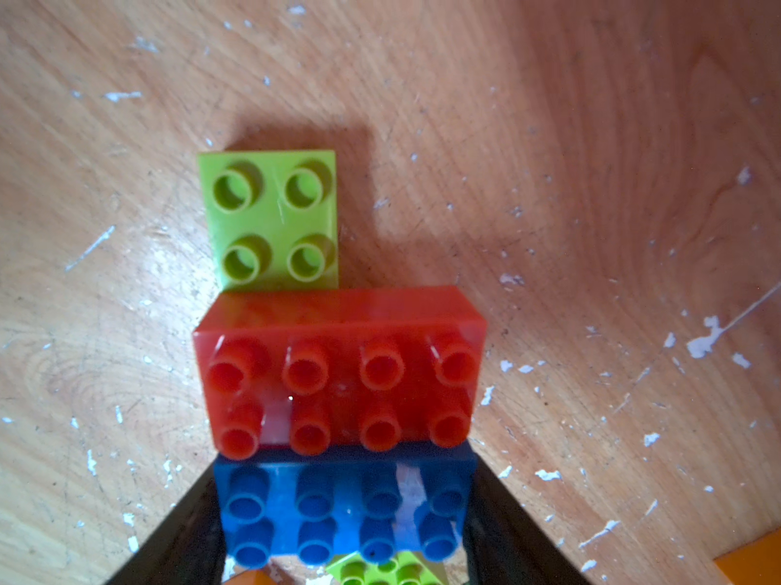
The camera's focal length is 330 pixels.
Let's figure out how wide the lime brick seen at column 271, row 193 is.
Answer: Around 1.2 inches, I'd say.
